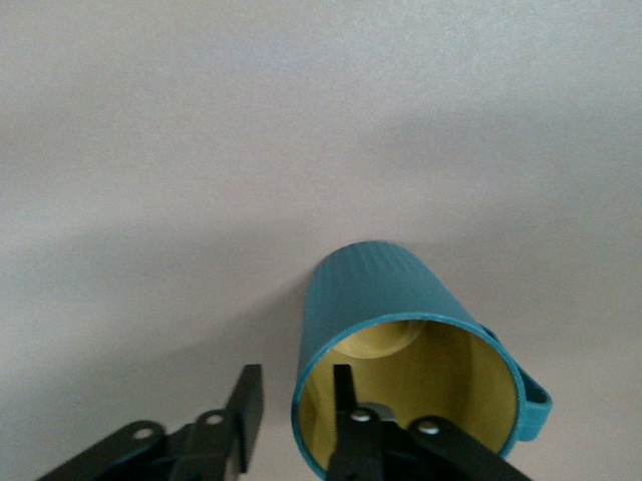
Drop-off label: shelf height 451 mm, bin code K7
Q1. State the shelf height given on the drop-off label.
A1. The shelf height is 451 mm.

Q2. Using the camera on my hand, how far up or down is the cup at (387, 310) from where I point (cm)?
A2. Up: 4.0 cm.

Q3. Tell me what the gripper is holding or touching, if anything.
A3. The gripper isn't clearly holding anything; its fingers are apart, with one in front of or inside the opening of a blue cup.

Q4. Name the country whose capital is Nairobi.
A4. Nairobi is the capital of Kenya.

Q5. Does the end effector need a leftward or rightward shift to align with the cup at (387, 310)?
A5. Right.

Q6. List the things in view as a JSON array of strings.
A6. ["blue cup with yellow interior", "black gripper fingers", "light grey surface"]

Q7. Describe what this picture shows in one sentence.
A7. A blue cup with a yellow interior lies on its side on a plain light surface, with two black gripper fingers reaching toward its open end.

